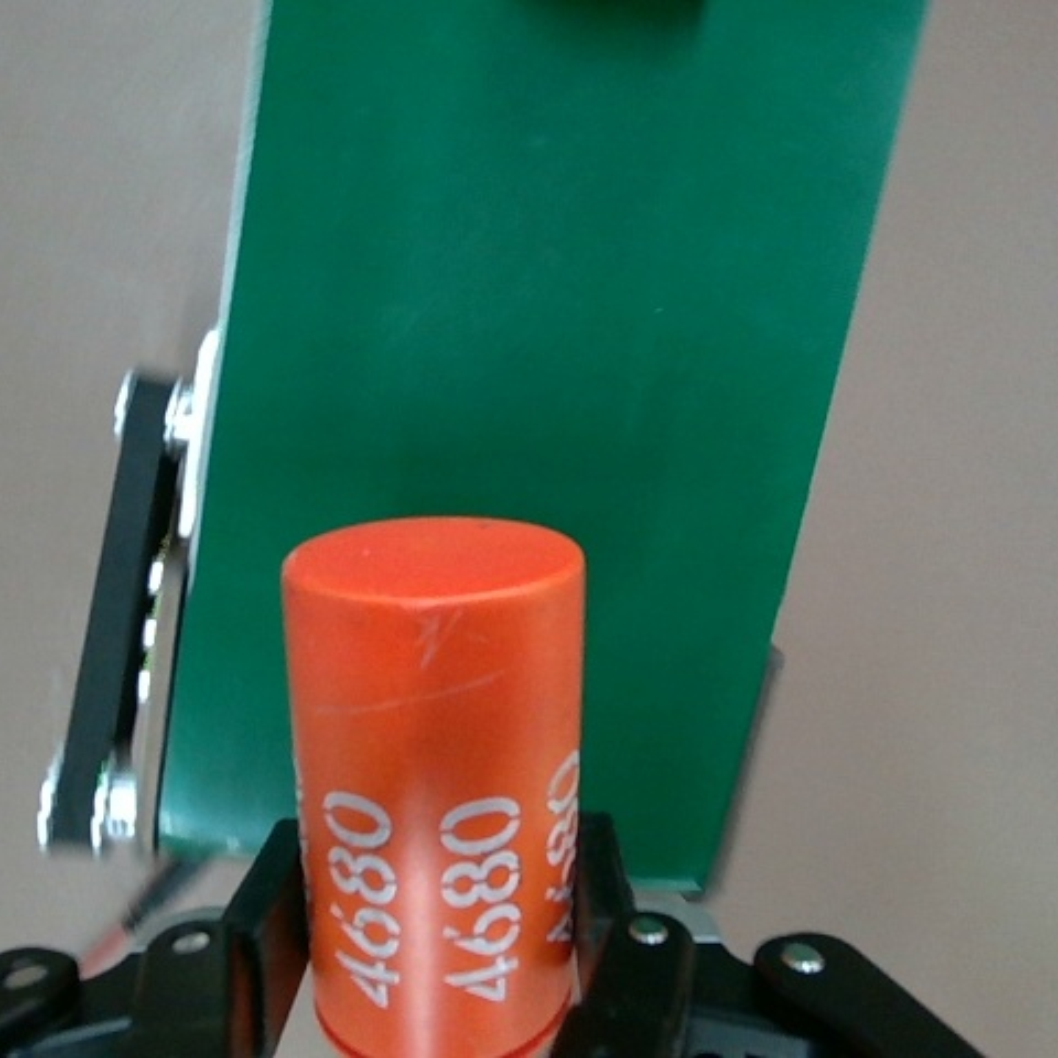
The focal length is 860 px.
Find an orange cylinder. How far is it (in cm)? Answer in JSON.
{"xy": [439, 772], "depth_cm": 11.8}
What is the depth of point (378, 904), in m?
0.124
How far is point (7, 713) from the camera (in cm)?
27.1
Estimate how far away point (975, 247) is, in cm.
28.5
